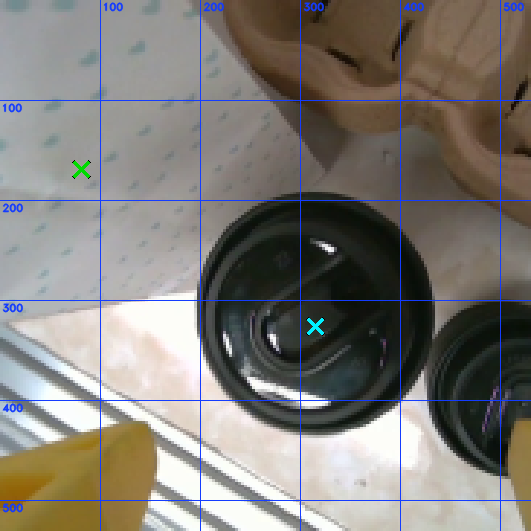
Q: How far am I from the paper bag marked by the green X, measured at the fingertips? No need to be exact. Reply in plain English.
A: The gap from the gripper tips to the paper bag marked by the green X is around 85 mm.
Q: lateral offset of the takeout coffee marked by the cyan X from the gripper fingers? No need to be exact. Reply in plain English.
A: Laterally, the takeout coffee marked by the cyan X lies away from the gripper tips by 5 mm to the left.
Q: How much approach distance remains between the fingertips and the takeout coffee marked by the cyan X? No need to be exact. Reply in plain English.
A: The remaining forward travel before the fingers are even with the takeout coffee marked by the cyan X is 61 mm.
